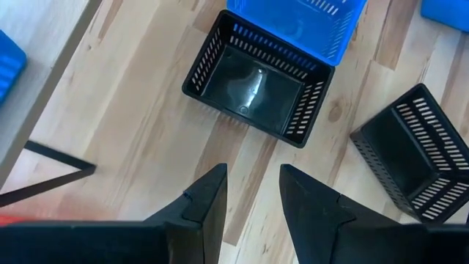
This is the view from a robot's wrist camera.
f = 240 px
The fingertips would draw level with the black basket at [254, 77] after a forward move of 24.4 centimetres.
The fingertips would draw level with the blue basket at [313, 23] after a forward move of 28.9 centimetres.
The lateral shift required before the jaws line up with the blue basket at [313, 23] is 10.3 centimetres to the right.
